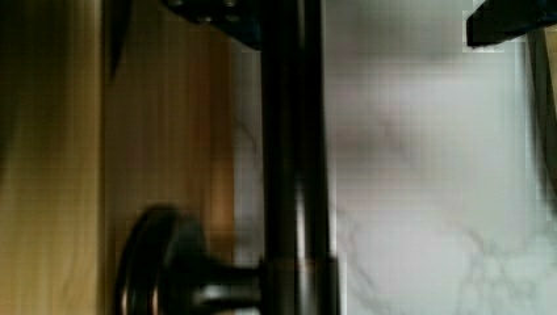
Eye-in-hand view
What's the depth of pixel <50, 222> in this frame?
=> 9.1 cm.
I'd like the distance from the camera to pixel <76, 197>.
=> 9.1 cm.
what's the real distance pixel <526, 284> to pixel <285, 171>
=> 15.0 cm.
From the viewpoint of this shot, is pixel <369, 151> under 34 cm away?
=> Yes.
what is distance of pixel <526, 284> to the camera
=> 19.9 cm.
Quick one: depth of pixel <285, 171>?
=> 12.6 cm.
